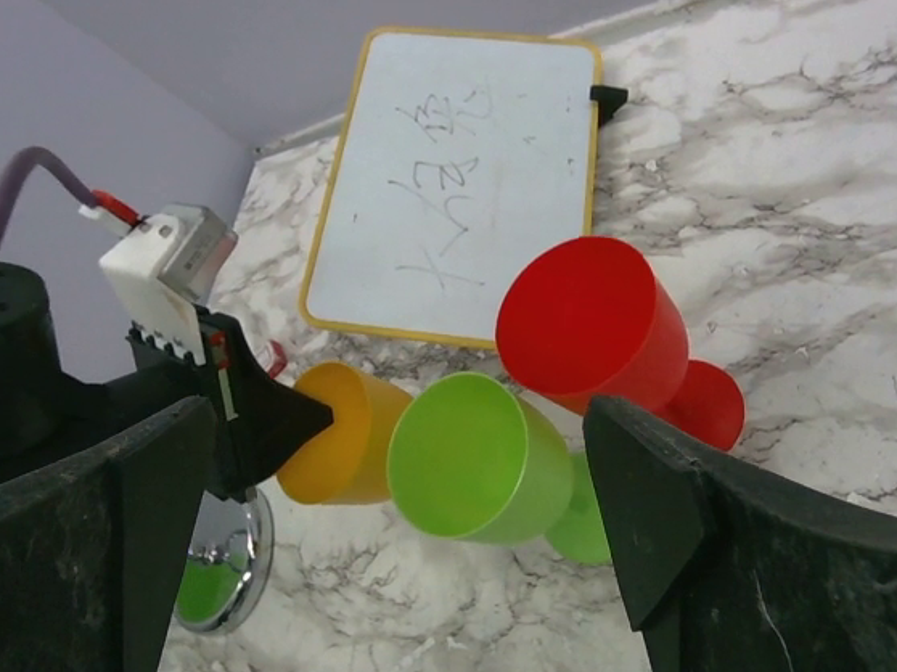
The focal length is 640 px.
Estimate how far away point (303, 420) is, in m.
0.391
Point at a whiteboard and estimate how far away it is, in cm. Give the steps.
Location: (465, 166)
Edge pixels: (334, 171), (590, 201)
Apparent span = sqrt((590 - 334)**2 + (201 - 171)**2) = 258 px
True span ~ 20.8 cm
Distance = focal length * true span / apparent span = 640 * 20.8 / 258 = 51.6 cm
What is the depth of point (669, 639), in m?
0.103
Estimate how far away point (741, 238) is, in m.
0.437
